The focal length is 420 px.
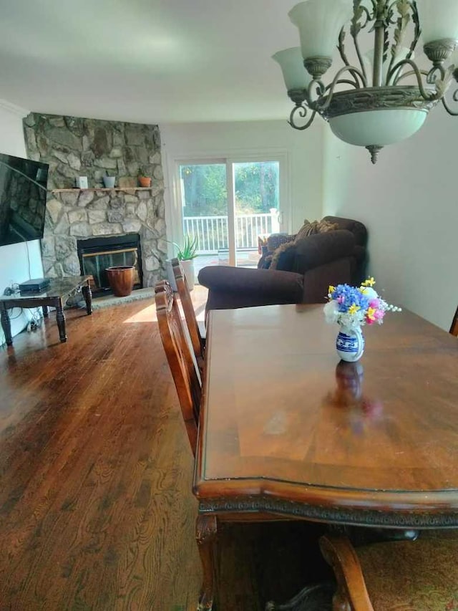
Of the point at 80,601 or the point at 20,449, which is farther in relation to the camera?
the point at 20,449

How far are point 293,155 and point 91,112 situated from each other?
291cm

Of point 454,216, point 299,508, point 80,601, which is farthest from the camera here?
point 454,216

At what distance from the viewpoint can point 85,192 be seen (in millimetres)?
5613

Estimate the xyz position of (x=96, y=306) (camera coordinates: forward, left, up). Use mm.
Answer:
(5484, 1733, -9)

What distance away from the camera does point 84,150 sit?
5.53 meters

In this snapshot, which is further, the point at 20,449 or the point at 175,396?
the point at 175,396

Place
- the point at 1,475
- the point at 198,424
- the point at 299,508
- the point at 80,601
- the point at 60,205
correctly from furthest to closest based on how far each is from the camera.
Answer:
the point at 60,205 → the point at 1,475 → the point at 80,601 → the point at 198,424 → the point at 299,508

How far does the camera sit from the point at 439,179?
2.71 m

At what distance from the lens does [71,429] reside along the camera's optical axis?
254 cm

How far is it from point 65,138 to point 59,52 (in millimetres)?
2474

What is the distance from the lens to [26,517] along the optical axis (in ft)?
5.97

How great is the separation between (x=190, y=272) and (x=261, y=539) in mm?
5003

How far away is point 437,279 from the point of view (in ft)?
9.09

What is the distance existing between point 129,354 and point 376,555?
10.1 ft

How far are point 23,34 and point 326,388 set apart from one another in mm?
2947

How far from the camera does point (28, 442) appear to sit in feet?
7.91

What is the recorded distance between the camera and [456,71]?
147 centimetres

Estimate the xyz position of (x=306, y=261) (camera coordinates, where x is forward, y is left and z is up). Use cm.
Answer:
(351, -65, 37)

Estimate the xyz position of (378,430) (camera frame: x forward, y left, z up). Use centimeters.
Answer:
(103, -36, -30)

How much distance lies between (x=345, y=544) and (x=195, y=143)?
613 cm

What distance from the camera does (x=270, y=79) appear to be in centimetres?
392

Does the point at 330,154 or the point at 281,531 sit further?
the point at 330,154
